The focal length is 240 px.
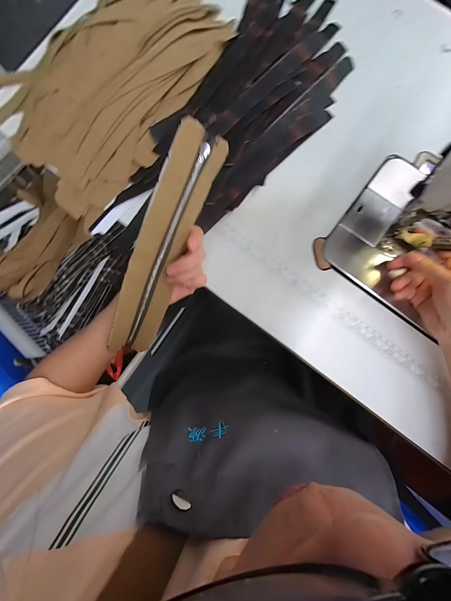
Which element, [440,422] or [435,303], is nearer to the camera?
[435,303]

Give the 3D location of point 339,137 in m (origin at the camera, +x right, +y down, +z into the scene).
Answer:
(0.161, -0.230, 0.334)

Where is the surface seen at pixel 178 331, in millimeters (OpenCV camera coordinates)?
(-211, 137, 1060)

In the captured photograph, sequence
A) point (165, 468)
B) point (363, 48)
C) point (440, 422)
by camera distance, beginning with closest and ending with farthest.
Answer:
1. point (165, 468)
2. point (440, 422)
3. point (363, 48)

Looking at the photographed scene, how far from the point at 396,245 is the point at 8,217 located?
2.396 feet

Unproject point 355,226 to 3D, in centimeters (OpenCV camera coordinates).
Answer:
(17.6, -10.1, 32.1)

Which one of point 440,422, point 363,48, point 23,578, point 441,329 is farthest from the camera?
point 363,48

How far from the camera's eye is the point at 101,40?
304 millimetres

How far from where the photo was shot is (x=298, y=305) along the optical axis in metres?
0.32

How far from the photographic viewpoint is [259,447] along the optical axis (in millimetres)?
210

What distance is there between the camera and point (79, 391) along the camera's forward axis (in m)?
0.28

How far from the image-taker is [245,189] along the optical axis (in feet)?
1.03

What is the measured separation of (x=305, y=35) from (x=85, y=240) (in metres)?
0.51

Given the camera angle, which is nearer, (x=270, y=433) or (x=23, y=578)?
(x=23, y=578)

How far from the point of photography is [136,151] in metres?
0.32

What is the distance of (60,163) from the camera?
0.32 metres

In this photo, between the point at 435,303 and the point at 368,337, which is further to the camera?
the point at 368,337

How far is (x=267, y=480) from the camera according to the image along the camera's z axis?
18.8 cm

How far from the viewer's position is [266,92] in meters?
0.31

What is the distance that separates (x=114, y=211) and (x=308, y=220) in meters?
0.27

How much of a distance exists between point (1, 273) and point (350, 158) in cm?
62.6

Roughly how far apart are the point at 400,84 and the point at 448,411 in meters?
0.45

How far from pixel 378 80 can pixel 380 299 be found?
316mm
